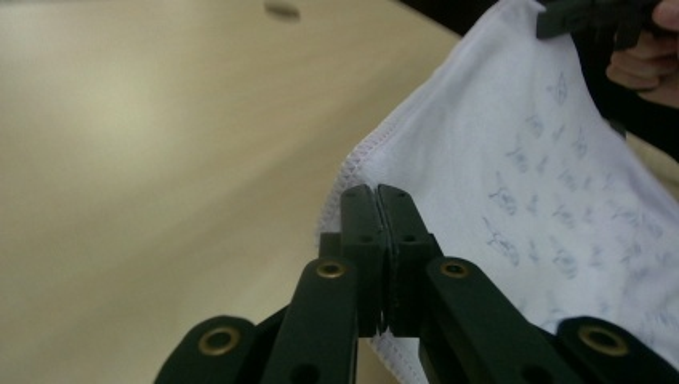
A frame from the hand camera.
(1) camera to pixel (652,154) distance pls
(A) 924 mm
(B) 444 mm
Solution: B
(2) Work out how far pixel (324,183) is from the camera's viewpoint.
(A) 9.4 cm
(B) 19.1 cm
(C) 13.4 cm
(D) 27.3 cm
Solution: D
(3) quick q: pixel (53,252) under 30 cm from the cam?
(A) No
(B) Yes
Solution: B
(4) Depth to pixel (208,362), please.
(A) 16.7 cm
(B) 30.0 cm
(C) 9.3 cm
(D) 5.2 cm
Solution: D
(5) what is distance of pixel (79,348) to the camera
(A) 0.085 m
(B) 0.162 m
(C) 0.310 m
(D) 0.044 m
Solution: B
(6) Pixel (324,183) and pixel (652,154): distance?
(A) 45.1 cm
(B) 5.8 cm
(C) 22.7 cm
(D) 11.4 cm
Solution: A
